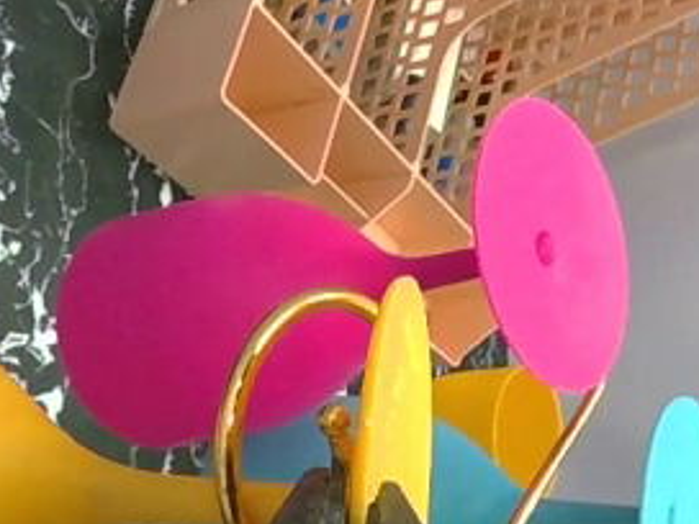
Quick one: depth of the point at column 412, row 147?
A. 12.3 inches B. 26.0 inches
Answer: B
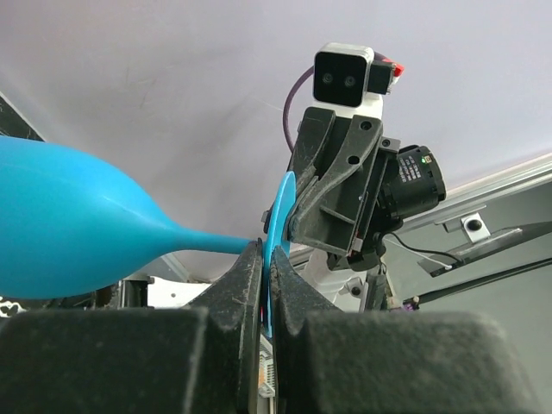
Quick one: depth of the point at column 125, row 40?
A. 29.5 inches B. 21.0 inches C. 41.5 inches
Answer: B
